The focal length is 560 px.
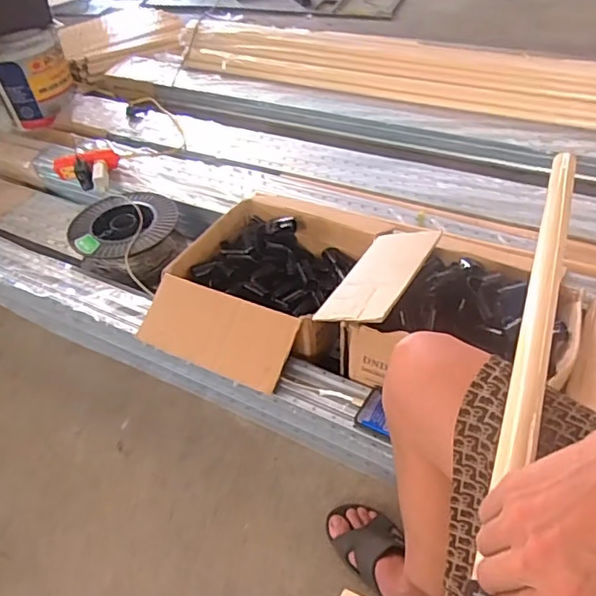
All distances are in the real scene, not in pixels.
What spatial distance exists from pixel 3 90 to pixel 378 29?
144.0 centimetres

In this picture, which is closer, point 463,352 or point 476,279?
point 463,352

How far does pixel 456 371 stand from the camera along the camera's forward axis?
1.688 feet

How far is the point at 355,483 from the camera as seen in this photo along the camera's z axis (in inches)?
37.67

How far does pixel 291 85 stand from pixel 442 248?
105.7 centimetres

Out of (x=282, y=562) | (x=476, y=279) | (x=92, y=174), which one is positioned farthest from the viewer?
(x=92, y=174)

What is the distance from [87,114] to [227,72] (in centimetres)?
49.9

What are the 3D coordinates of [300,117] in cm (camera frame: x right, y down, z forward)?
(0.9, -58.1, 179.8)

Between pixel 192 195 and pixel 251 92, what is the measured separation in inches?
27.26

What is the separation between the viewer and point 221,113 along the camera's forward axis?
1.932 metres

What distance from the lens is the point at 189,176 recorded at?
4.993 ft

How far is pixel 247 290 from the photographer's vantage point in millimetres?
1108

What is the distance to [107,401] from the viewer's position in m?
1.131

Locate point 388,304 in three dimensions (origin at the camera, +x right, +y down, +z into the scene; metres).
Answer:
(0.143, 0.011, 0.885)

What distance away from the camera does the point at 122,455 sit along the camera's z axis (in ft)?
3.417

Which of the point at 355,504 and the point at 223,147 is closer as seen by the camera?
the point at 355,504

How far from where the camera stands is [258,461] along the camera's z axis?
1007mm

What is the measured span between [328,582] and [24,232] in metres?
1.104

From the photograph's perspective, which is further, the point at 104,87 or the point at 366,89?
the point at 104,87

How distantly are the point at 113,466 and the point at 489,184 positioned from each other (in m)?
1.061

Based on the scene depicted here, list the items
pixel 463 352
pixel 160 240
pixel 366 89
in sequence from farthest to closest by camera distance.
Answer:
pixel 366 89 > pixel 160 240 > pixel 463 352

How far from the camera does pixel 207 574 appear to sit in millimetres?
891

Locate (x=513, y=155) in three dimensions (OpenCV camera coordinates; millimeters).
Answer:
(597, -394, 1550)
